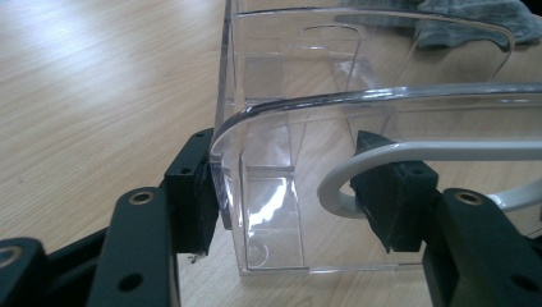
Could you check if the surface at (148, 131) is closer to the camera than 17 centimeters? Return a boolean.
false
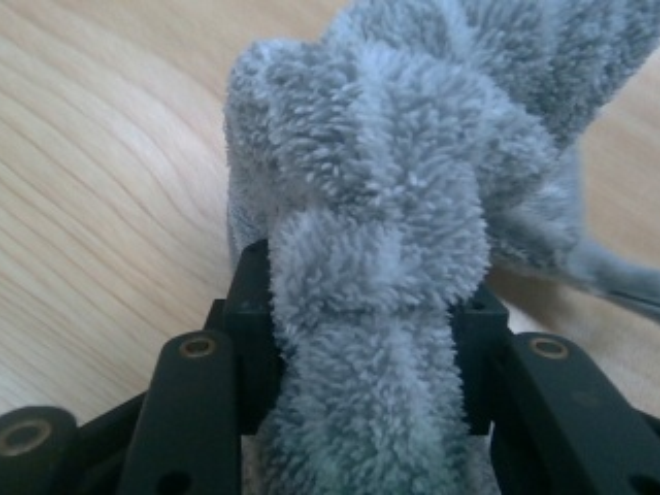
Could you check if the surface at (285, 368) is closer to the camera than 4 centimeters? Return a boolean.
false
